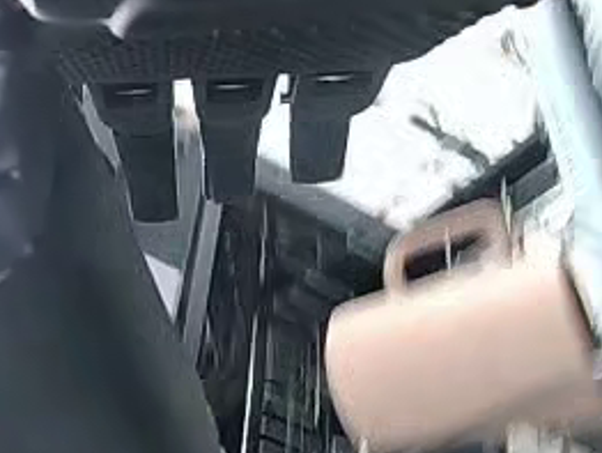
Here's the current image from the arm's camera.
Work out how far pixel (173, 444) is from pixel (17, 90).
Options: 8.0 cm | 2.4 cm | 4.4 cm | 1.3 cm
4.4 cm
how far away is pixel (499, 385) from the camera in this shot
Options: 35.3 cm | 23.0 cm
35.3 cm
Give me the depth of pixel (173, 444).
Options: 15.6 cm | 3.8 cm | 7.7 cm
7.7 cm
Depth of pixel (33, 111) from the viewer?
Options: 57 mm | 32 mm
57 mm
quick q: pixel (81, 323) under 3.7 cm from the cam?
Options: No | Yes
No
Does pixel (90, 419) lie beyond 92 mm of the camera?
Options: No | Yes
No
